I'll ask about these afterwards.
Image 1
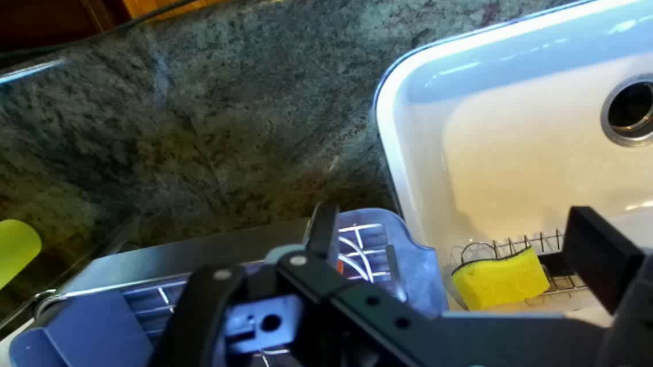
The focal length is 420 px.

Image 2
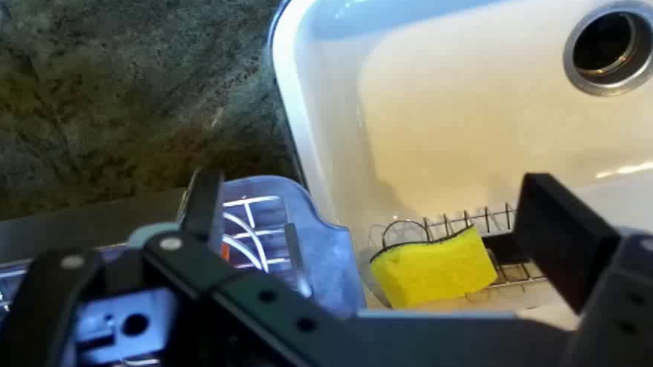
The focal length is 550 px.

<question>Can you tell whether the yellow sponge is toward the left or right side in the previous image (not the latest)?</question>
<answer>right</answer>
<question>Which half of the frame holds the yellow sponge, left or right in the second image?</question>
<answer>right</answer>
